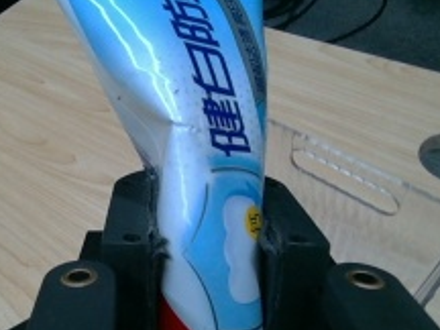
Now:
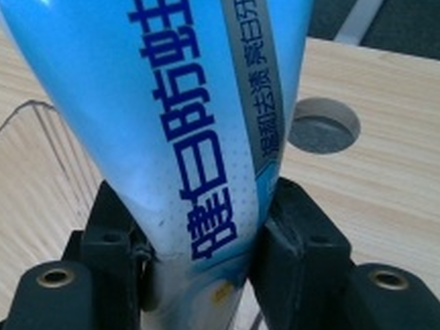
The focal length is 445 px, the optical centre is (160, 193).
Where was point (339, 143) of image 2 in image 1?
out of view
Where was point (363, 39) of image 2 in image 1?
out of view
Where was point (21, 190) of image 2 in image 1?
hidden
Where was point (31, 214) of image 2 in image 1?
hidden
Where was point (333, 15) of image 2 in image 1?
out of view
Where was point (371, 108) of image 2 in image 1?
out of view
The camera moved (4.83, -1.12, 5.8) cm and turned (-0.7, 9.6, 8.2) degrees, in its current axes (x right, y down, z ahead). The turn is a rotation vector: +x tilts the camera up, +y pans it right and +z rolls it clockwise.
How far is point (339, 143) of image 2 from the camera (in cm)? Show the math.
Match in image 1: out of view, so can't triangulate
Estimated depth ≈ 28.0 cm
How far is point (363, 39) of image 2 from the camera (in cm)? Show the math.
Match in image 1: out of view, so can't triangulate
Estimated depth ≈ 123.2 cm
